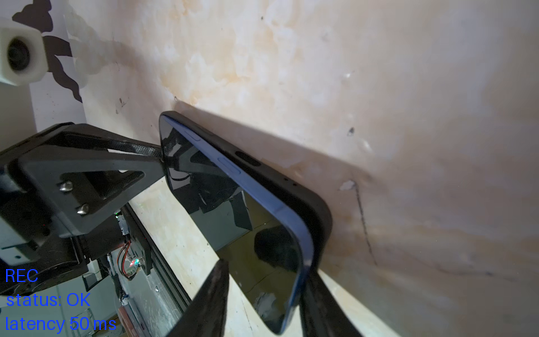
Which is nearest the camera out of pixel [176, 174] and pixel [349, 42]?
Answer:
pixel [349, 42]
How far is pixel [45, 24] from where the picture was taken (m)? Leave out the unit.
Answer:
0.396
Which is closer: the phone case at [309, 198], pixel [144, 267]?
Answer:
phone case at [309, 198]
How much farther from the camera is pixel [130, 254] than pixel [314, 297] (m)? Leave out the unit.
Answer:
0.309
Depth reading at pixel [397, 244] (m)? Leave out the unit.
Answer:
0.071
